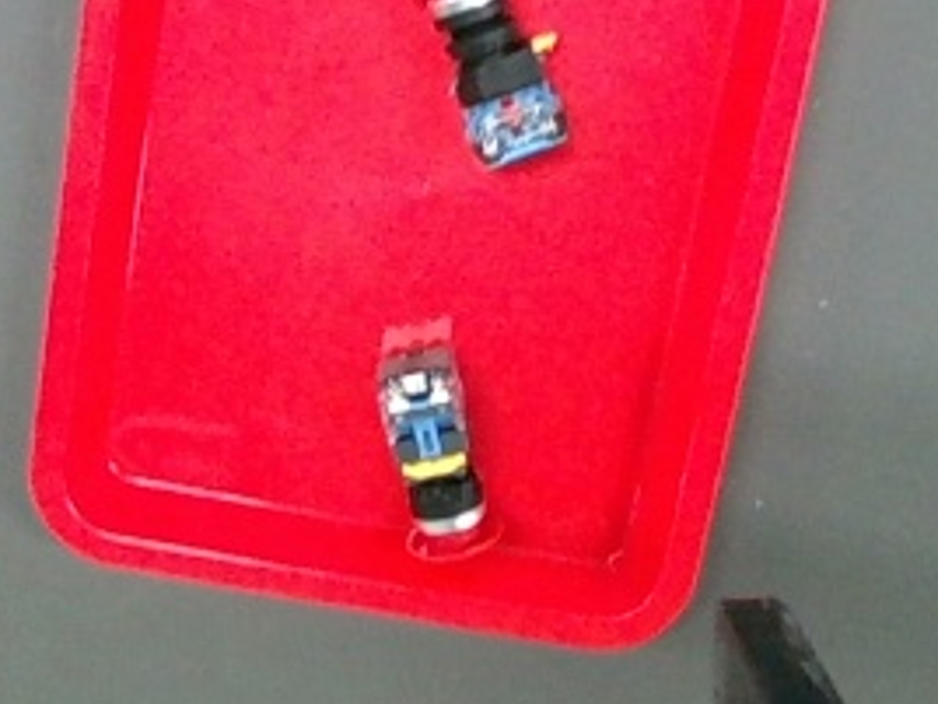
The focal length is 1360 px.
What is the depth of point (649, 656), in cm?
56.5
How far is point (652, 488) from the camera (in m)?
0.54
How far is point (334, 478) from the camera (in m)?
0.56
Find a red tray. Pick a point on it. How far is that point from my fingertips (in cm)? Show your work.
Where the fingertips would meet: at (324, 692), depth ≈ 16.4 cm
Red tray: at (278, 197), depth ≈ 53.6 cm
Forward = object depth − fingertip depth = 53.6 − 16.4 = 37.2 cm
Right of the fingertips ≈ -4.1 cm
Down from the fingertips ≈ -5.5 cm
Total distance = √(forward² + right² + down²) = √(37.2² + (-4.1)² + (-5.5)²) = 37.8 cm
